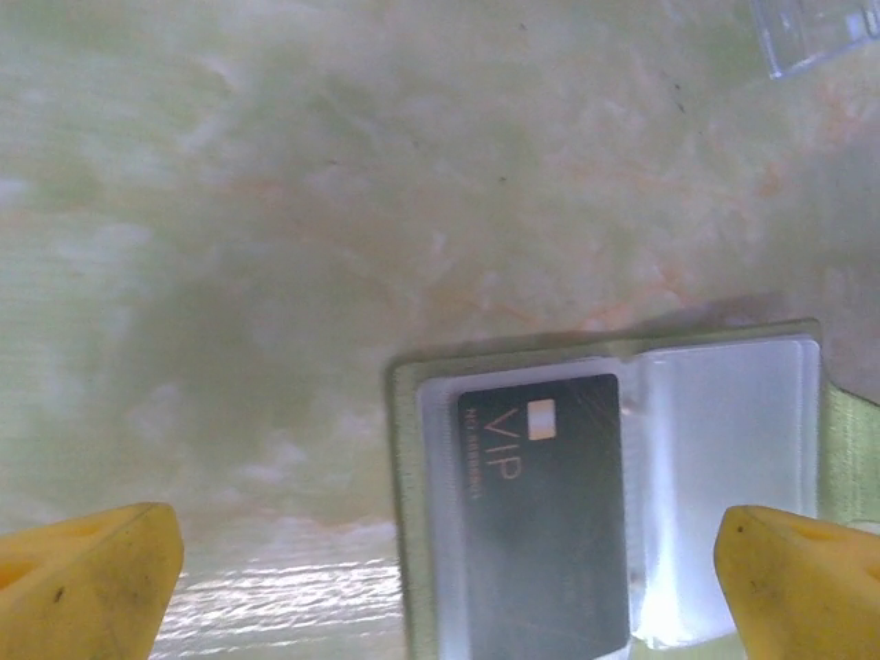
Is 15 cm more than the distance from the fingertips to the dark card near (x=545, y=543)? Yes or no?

Yes.

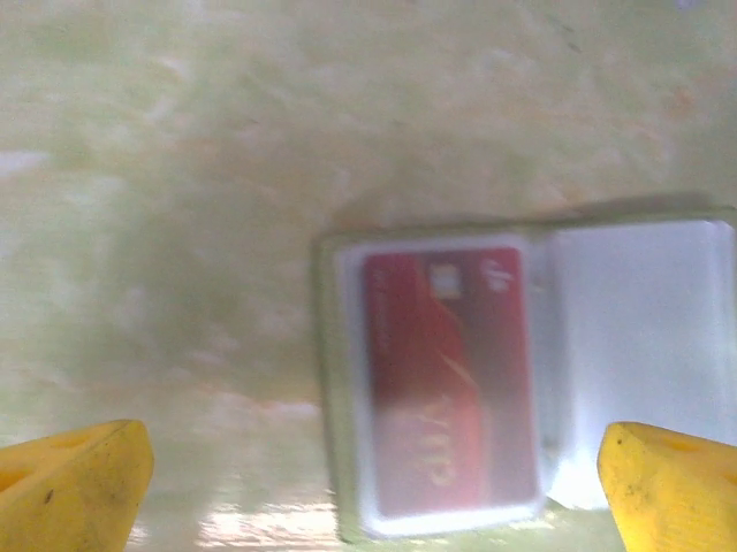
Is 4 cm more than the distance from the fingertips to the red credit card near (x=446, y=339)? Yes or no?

No.

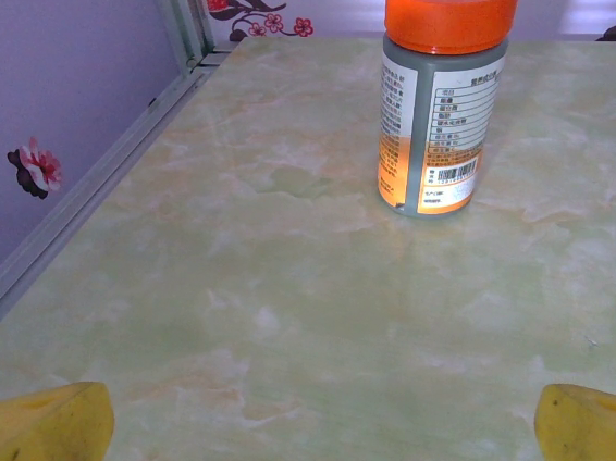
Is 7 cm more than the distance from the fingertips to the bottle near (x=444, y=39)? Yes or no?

No.

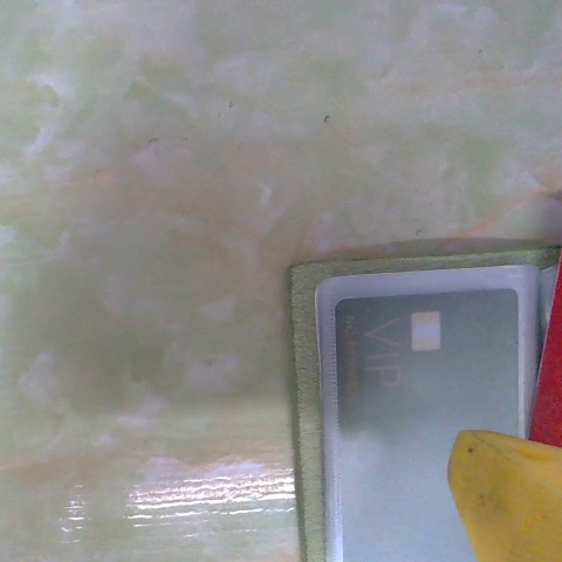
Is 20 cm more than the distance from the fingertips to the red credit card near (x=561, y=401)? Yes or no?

Yes.

